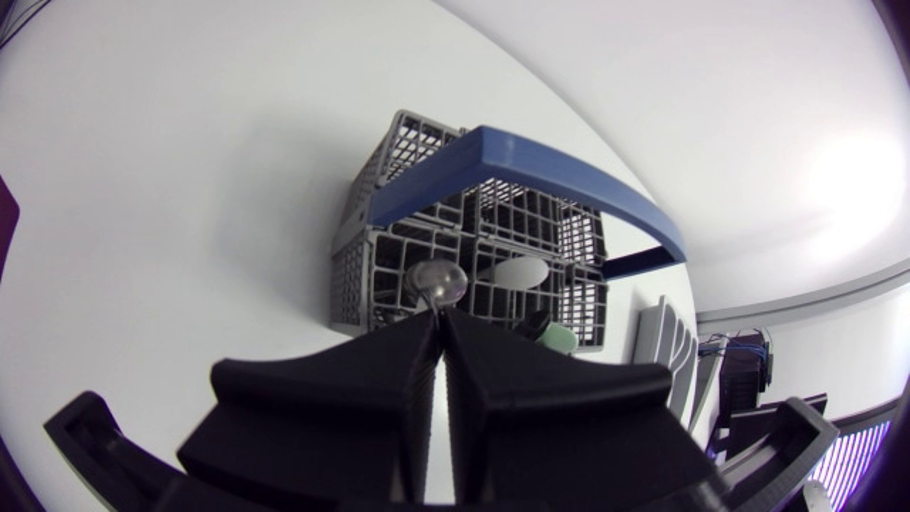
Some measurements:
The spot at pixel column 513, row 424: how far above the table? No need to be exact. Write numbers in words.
Twenty-five centimetres.
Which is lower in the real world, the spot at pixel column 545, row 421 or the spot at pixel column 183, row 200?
The spot at pixel column 183, row 200.
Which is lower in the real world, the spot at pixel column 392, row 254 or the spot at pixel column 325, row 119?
The spot at pixel column 325, row 119.
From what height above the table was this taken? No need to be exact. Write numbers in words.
Twenty-eight centimetres.
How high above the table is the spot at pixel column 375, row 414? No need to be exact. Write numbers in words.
Twenty-four centimetres.
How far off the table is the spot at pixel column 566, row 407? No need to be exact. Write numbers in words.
Twenty-five centimetres.
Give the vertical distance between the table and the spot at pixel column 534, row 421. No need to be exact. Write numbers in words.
Twenty-five centimetres.
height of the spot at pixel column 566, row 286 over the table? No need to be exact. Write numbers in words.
Twelve centimetres.
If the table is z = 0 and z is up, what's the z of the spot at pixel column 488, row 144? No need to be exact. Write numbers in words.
Twenty-one centimetres.
